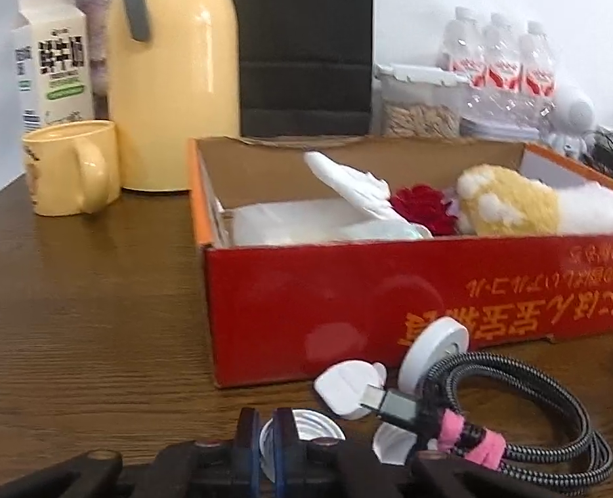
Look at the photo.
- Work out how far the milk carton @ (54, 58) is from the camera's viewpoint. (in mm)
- Approximately 479 millimetres.
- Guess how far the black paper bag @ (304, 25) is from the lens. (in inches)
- I'd estimate 22.2 inches.
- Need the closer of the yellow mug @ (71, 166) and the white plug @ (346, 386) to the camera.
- Closer: the white plug
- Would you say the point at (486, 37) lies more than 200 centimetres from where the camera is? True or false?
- false
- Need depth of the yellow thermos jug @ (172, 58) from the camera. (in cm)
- Estimated at 42.9 centimetres.
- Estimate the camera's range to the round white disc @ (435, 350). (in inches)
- Around 7.6 inches.
